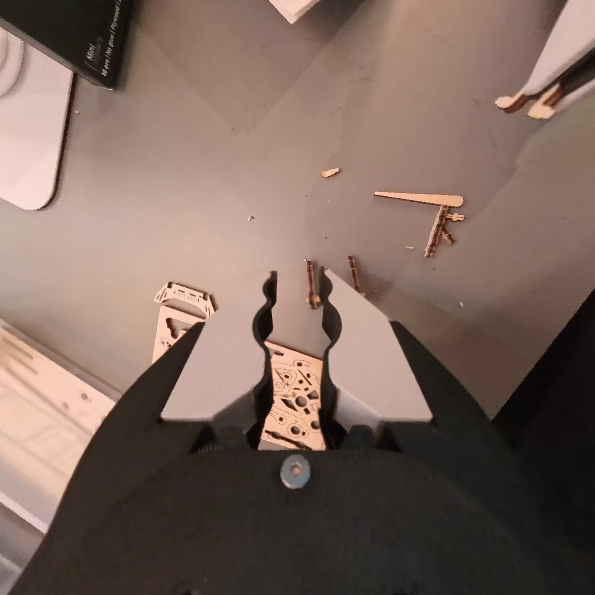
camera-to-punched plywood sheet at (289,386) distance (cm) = 20
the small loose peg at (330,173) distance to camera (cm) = 17
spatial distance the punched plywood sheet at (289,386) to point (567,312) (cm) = 19
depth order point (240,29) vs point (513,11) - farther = point (240,29)
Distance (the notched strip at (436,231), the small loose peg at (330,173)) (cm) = 8
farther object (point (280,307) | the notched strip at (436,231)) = point (280,307)
